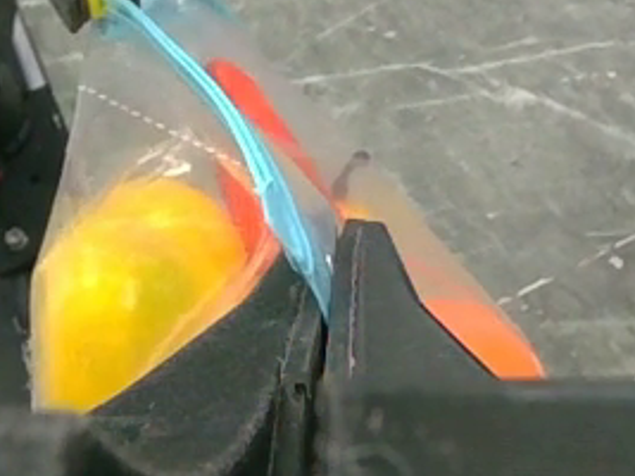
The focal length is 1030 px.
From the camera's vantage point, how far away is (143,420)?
79 millimetres

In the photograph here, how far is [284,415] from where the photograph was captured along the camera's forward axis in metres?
0.081

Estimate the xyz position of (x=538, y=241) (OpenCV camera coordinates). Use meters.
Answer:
(0.129, 0.001, 0.597)

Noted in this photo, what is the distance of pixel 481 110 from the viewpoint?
63.5 centimetres

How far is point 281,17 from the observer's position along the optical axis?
0.675 metres

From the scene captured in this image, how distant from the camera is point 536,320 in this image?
0.578 meters

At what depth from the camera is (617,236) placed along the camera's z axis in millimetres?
594

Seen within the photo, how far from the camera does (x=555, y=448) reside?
3.4cm

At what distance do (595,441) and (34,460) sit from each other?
1.8cm

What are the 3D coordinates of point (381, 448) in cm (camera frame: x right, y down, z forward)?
(0.2, 0.7, 3.4)

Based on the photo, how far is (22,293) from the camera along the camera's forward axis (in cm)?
59.8

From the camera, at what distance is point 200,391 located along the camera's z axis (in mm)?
85

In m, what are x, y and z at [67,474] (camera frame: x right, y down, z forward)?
(-0.008, 0.008, 0.036)
